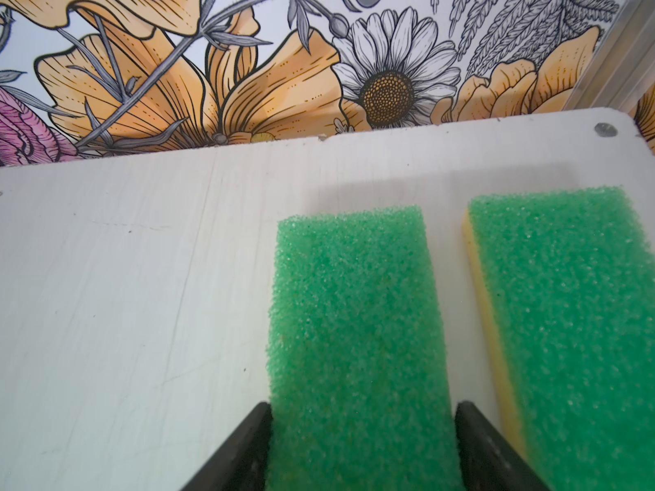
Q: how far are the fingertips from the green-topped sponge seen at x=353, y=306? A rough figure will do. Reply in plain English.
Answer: approx 3 centimeters
